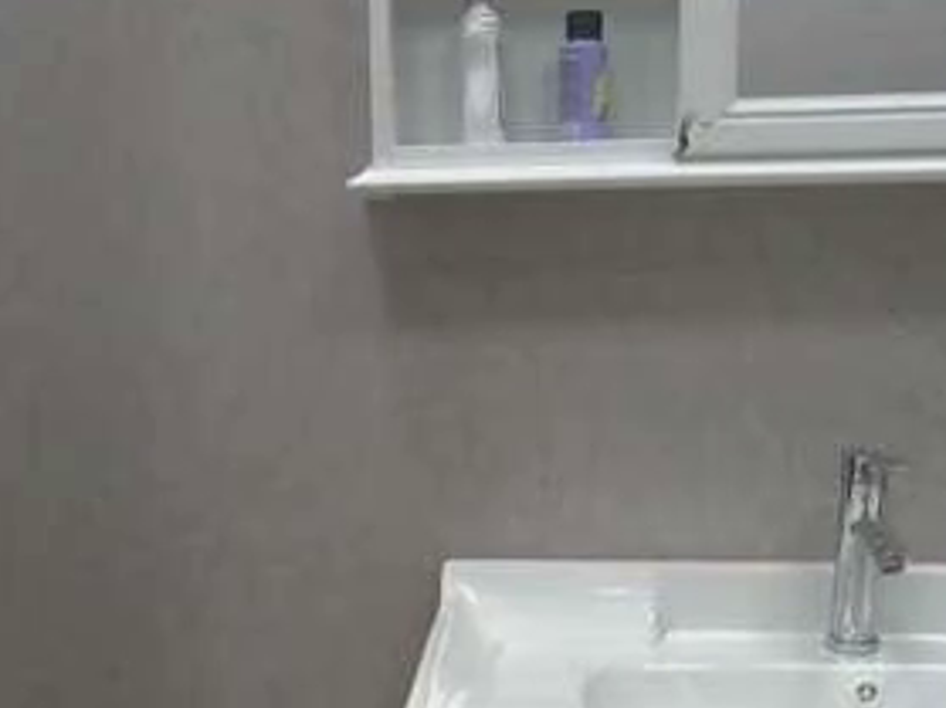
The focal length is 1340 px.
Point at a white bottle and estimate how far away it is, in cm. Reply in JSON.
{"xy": [486, 25], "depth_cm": 122.3}
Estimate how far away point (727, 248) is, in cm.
129.3
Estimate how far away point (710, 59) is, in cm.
115.9
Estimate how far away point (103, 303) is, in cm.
138.4
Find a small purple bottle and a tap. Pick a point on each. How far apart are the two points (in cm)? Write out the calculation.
Small purple bottle: at (584, 59), depth ≈ 121.5 cm
Tap: at (869, 550), depth ≈ 123.9 cm
Difference in the image plane ≈ 52.4 cm
Depth difference = 123.9 - 121.5 = 2.4 cm
Total distance = √(difference in the image plane² + depth difference²) = √(52.4² + 2.4²) = 52.5 cm
